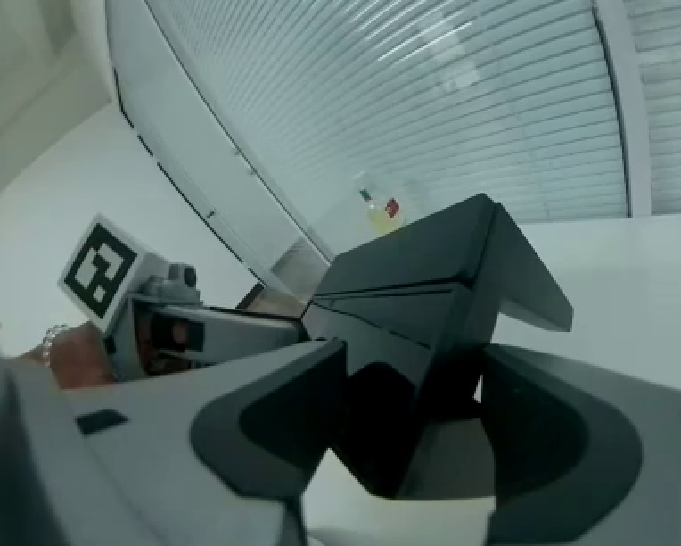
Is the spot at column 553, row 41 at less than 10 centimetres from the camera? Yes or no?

No

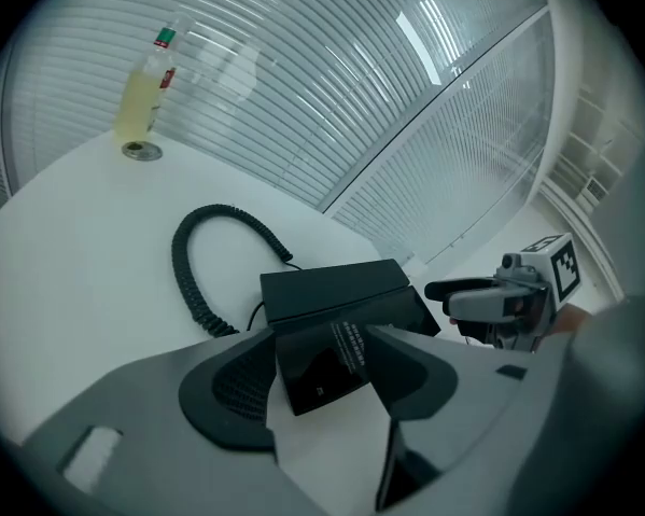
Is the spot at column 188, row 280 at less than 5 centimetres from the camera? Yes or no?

No

